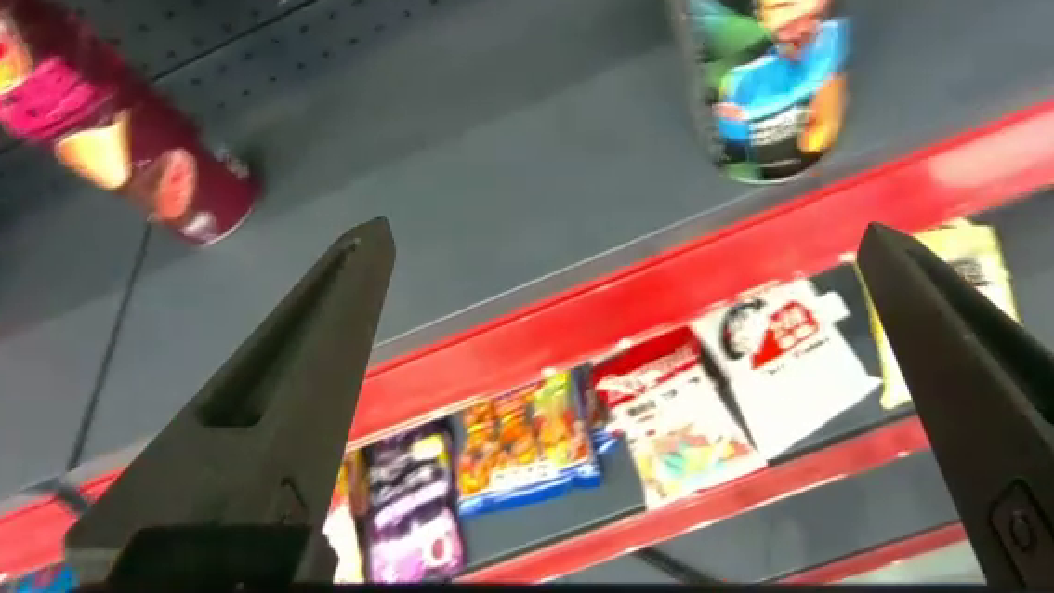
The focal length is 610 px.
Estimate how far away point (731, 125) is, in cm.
26.6
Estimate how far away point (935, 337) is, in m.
0.100
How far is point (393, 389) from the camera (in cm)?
31.0
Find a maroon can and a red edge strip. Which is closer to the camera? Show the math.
Maroon can: at (75, 103), depth ~ 33.2 cm
Red edge strip: at (991, 164), depth ~ 27.2 cm
Compare the depths: 27.2 < 33.2
Closer: red edge strip
